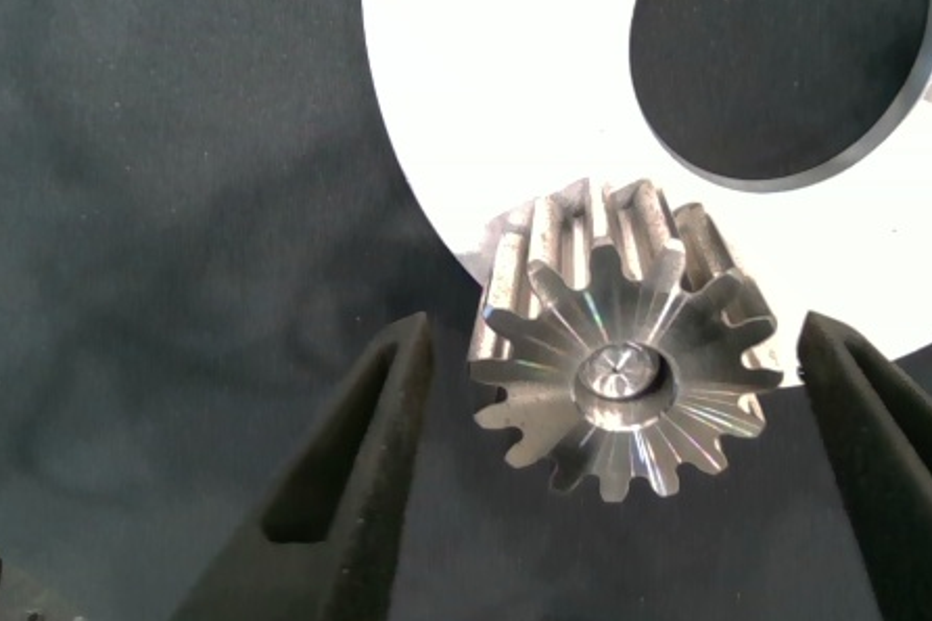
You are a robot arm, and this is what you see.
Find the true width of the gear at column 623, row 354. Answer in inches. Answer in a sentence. It measures about 1.9 inches.
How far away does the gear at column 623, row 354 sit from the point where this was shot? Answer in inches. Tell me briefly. Looks like 4.4 inches.
